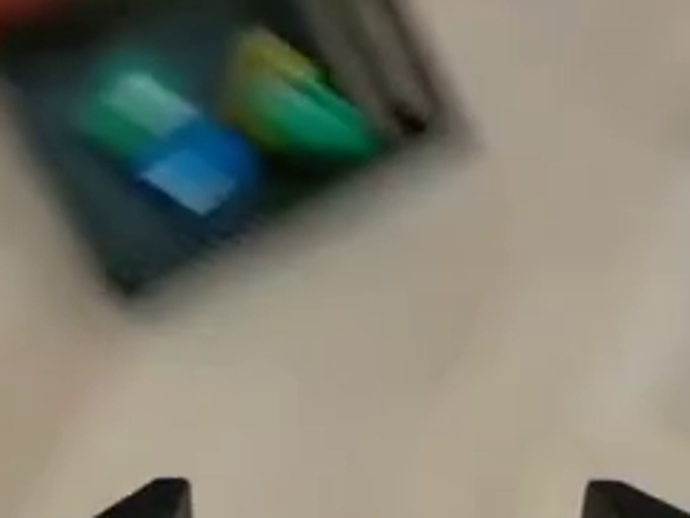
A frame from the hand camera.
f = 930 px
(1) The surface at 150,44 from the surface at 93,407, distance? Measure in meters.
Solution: about 0.144 meters
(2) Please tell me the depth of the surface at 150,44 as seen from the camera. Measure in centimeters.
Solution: about 37.2 centimeters
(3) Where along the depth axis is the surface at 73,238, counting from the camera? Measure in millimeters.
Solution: about 352 millimeters
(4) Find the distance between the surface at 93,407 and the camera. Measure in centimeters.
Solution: about 34.4 centimeters
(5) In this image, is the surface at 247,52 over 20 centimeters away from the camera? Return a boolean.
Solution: true
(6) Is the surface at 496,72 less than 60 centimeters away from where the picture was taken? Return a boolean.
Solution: true
